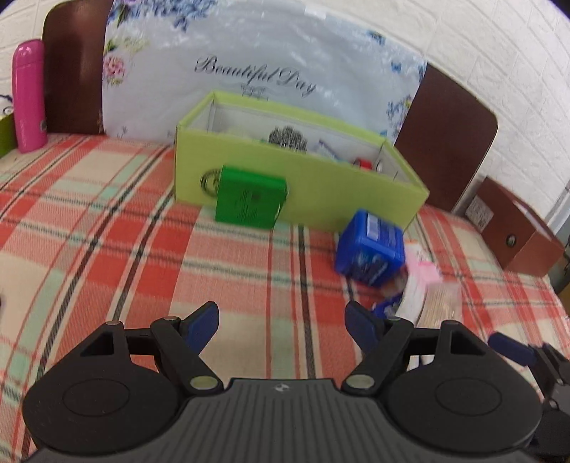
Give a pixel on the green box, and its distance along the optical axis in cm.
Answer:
(249, 203), 25.2 cm

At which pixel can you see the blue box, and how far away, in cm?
(370, 249), 23.4 cm

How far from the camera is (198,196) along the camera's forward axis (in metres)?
0.27

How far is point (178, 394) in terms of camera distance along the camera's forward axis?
55 mm

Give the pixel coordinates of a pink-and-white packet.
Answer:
(423, 285)

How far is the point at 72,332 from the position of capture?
146 mm

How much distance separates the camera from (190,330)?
0.327ft

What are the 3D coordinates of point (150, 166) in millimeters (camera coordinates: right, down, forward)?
(-172, -99, 309)

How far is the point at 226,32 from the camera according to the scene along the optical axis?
0.877 ft

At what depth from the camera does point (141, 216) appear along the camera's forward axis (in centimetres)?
24.5

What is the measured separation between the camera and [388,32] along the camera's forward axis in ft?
0.92

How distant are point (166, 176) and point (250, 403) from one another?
306mm

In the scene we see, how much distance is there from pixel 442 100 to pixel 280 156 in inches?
12.68

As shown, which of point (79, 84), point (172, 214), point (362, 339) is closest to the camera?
point (362, 339)

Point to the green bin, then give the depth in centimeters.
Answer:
[320,192], 26.8 centimeters

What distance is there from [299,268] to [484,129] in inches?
17.64

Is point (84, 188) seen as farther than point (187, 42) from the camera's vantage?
No

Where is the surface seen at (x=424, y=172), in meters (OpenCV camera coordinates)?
(0.264, -0.126, 0.426)

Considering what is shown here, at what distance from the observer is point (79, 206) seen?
22.7cm

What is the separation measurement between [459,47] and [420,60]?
0.10m

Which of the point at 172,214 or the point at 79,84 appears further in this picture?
the point at 79,84
